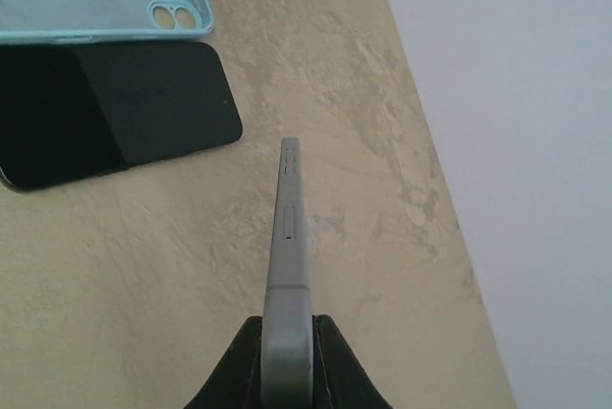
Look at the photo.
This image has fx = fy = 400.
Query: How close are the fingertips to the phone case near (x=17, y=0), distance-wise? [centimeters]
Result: 21.7
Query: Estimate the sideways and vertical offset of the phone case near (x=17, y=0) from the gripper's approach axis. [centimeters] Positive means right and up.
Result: -13.8, 7.5
